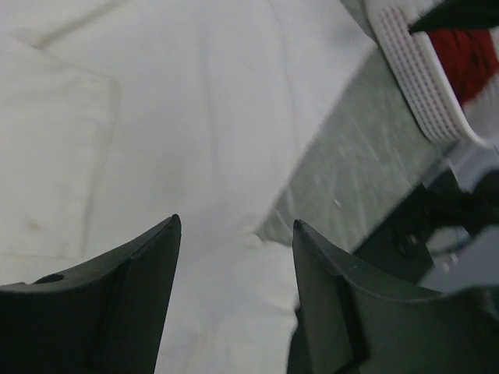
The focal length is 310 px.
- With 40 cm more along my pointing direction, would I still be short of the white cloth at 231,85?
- no
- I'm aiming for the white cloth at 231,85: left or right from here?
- left
